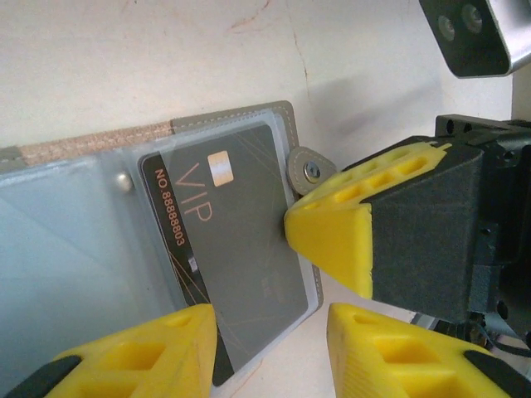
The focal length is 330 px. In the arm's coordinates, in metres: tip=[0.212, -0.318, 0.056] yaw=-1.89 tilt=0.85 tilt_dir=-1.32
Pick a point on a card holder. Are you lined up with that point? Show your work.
Card holder: pixel (66, 265)
Spot straight below the gripper: (209, 294)
Offset right in the image ≈ -0.042 m
Offset up in the image ≈ 0.017 m
Image right, in the arm's axes = (cos(yaw), sin(yaw)) = (cos(-1.89), sin(-1.89)) = (-0.314, -0.949)
Image up, in the arm's axes = (-sin(yaw), cos(yaw)) = (0.949, -0.314)
Move = offset right × image right + offset up × image up = -0.042 × (-0.314, -0.949) + 0.017 × (0.949, -0.314) = (0.029, 0.035) m
Target = tip + move = (0.212, -0.318) + (0.029, 0.035) = (0.241, -0.283) m
Distance to move = √(0.029² + 0.035²) = 0.045 m
Lined up (within 0.02 m)? 0.045 ≥ 0.02, so no
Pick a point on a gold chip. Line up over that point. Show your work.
Gold chip: pixel (220, 168)
Spot straight below the gripper: (209, 294)
Offset right in the image ≈ 0.007 m
Offset up in the image ≈ 0.046 m
Image right, in the arm's axes = (cos(yaw), sin(yaw)) = (cos(-1.89), sin(-1.89)) = (-0.314, -0.949)
Image up, in the arm's axes = (-sin(yaw), cos(yaw)) = (0.949, -0.314)
Move = offset right × image right + offset up × image up = 0.007 × (-0.314, -0.949) + 0.046 × (0.949, -0.314) = (0.041, -0.021) m
Target = tip + move = (0.212, -0.318) + (0.041, -0.021) = (0.253, -0.339) m
Distance to move = √(0.041² + (-0.021)²) = 0.046 m
Lined up before the move (within 0.02 m)? 0.046 ≥ 0.02, so no
